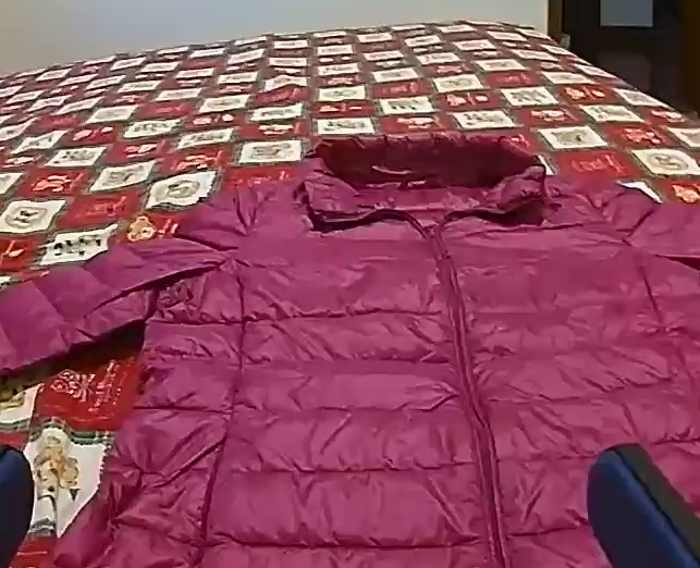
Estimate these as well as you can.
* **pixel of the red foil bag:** Red foil bag not found
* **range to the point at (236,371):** 42.6 cm
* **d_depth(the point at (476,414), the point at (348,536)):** 6.6 cm
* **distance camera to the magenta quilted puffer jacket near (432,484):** 32.8 cm
